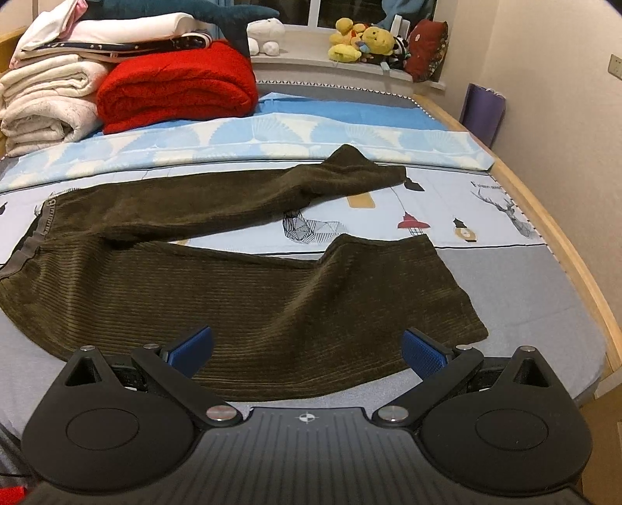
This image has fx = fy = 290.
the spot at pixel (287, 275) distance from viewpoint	46.7 cm
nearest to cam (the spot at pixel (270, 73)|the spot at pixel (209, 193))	The spot at pixel (209, 193)
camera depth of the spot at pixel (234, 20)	75.9 cm
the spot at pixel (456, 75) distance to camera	118.0 cm
